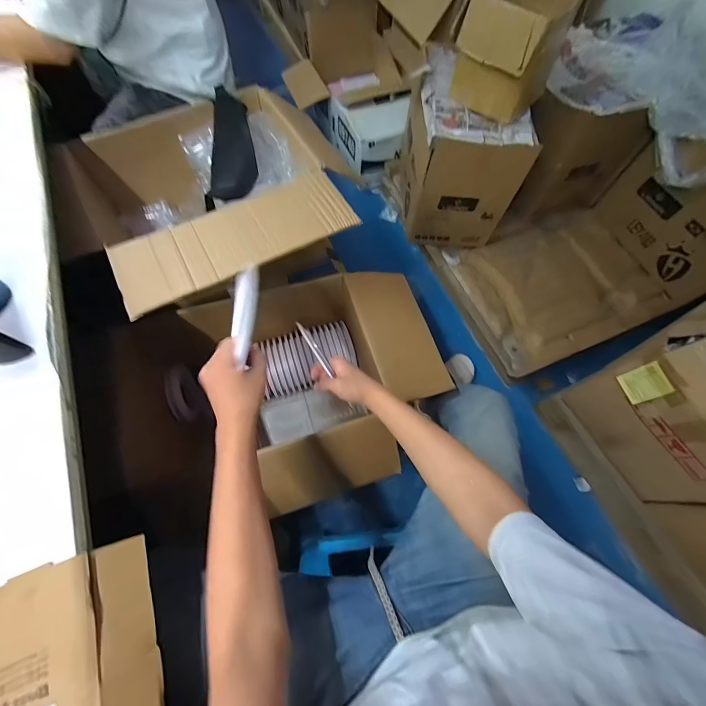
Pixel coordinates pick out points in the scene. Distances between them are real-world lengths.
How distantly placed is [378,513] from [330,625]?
0.607 meters

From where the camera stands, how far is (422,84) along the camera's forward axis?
3.676 feet

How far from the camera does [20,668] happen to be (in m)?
0.304

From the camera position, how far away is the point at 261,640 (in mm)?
330

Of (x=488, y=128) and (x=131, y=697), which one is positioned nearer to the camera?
(x=131, y=697)

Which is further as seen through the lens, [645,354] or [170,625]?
[645,354]

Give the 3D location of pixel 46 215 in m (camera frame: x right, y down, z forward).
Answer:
(-0.506, -0.227, 0.540)

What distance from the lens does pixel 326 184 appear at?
2.449 ft

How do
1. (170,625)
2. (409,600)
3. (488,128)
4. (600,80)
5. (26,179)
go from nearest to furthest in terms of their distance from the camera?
(170,625) → (409,600) → (26,179) → (488,128) → (600,80)

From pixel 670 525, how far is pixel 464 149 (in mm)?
1190

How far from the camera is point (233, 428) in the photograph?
432mm

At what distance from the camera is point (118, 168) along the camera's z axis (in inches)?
34.76

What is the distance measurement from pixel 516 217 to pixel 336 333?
3.172 feet

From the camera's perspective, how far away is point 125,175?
0.906m

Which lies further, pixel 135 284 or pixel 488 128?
pixel 488 128

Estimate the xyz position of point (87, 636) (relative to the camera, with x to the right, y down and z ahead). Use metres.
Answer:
(-0.261, 0.278, 0.322)

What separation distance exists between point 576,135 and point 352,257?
0.916m

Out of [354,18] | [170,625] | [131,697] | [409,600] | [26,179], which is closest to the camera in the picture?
[131,697]

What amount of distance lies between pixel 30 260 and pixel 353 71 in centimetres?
192.7

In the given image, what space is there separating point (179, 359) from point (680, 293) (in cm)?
177.8

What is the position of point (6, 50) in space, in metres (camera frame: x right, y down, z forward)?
(-0.692, -0.603, 0.653)

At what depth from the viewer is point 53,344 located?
44.8 centimetres

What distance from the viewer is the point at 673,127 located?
1.066 m
